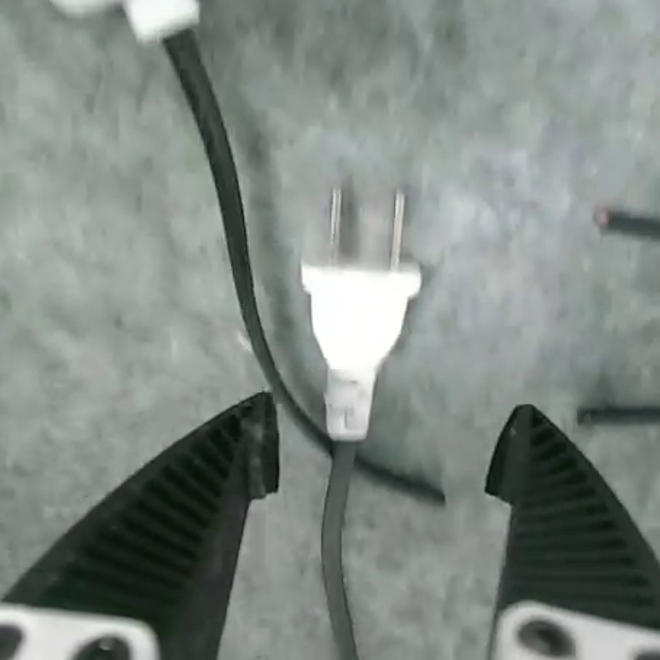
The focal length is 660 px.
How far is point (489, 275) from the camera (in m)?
0.148
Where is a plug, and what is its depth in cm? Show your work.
Position in the image: (356, 300)
Endpoints: (312, 321), (406, 305)
Apparent size = √((406 - 312)² + (321 - 305)²) = 95 px
True size ≈ 2.1 cm
Distance = focal length · true size / apparent size = 660 · 2.1 / 95 = 14.6 cm
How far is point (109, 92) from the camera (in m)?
0.126
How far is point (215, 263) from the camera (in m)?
0.142
